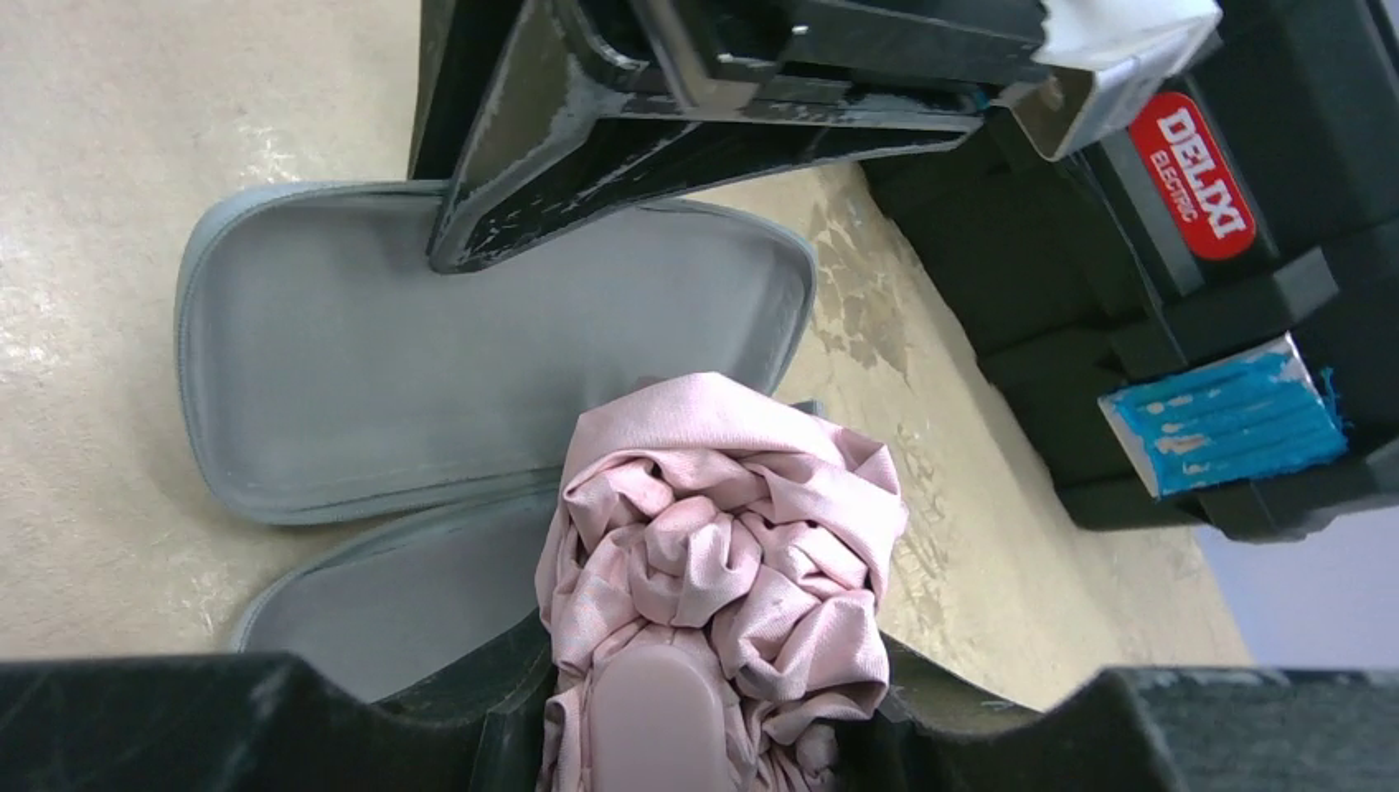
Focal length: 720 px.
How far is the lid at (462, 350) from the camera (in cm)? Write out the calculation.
Physical size ≈ 17.0 cm
Edge pixels: (179, 357), (795, 342)
Size in pixels = √((795 - 179)² + (357 - 342)²) = 616 px
Depth = focal length · physical size / size in pixels = 720 · 17.0 / 616 = 19.9 cm
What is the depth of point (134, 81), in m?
0.189
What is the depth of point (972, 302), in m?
0.405
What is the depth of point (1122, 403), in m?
0.355
